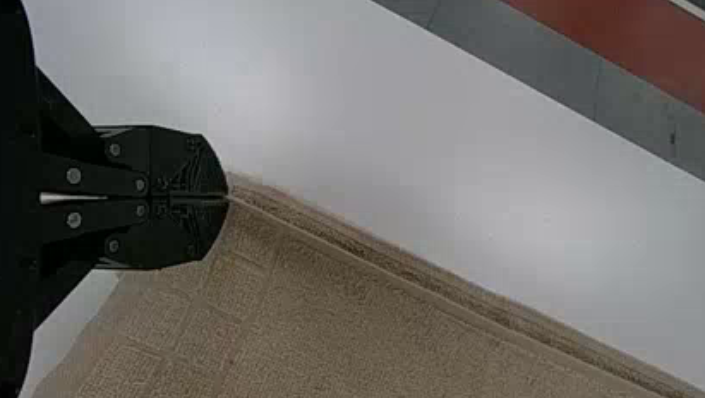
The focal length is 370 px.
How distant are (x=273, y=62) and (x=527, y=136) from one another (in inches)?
9.07

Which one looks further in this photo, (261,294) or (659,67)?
(659,67)

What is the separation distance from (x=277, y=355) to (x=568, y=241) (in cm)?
24.3

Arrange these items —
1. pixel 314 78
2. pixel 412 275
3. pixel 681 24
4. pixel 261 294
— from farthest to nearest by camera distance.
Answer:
pixel 681 24 > pixel 314 78 > pixel 412 275 > pixel 261 294

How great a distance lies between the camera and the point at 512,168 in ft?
1.033

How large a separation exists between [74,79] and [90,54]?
0.024 m

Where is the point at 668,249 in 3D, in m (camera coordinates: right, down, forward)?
(0.278, 0.045, 0.325)

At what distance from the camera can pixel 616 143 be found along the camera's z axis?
0.361m

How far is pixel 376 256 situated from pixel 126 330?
150 mm

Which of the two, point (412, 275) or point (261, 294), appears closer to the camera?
point (261, 294)

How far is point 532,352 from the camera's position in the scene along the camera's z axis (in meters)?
0.250

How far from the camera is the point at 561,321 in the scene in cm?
27.2

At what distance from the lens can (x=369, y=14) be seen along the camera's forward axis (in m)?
0.344

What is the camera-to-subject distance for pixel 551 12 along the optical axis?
187.0 centimetres

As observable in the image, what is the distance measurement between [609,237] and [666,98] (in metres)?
2.106

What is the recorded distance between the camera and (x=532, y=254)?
0.287 metres

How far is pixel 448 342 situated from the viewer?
240 millimetres

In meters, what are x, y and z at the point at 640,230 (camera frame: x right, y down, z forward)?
(0.255, 0.028, 0.326)

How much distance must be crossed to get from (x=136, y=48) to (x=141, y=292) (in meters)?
0.179

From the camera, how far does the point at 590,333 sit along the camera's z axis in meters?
0.274

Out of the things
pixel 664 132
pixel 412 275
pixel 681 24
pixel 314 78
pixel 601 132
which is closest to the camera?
pixel 412 275

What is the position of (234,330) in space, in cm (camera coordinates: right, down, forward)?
(-6.7, 7.5, 21.1)

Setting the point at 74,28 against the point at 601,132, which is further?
the point at 601,132
